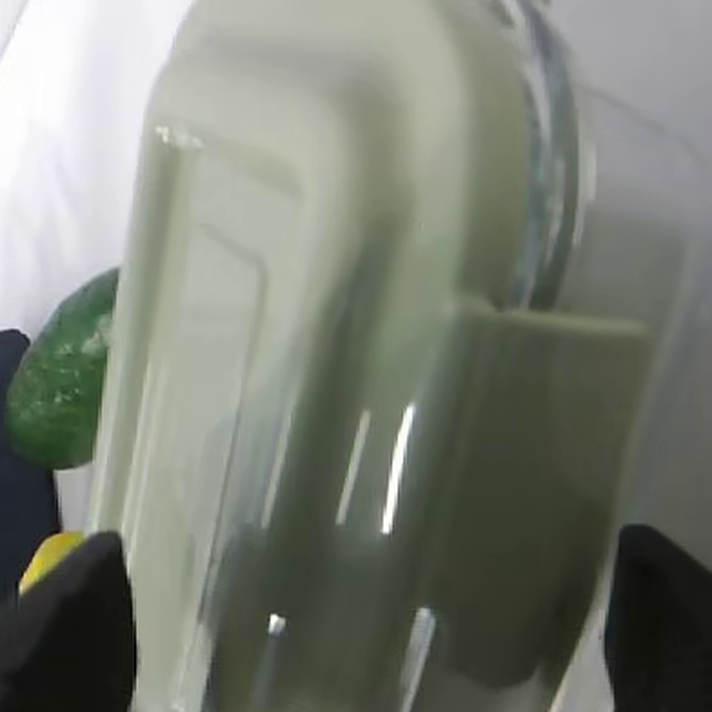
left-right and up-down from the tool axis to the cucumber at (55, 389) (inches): 4 to the left; 2 down
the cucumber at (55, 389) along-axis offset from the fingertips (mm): 193
